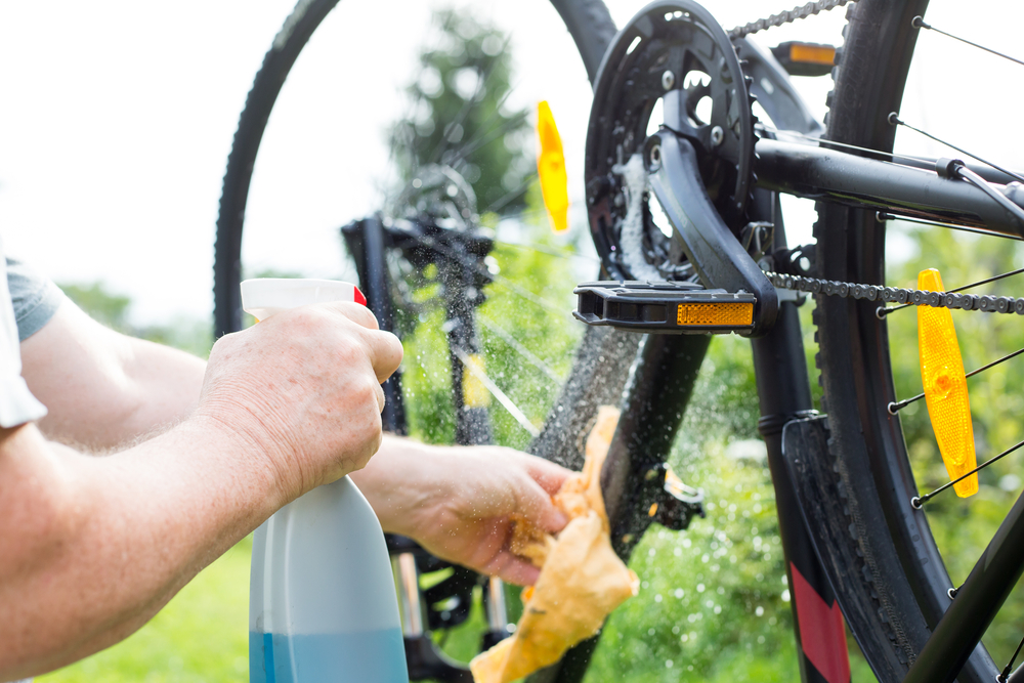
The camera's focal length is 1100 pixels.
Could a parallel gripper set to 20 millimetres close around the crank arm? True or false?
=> False.
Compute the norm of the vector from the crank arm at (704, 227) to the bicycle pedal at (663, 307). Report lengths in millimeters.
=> 69
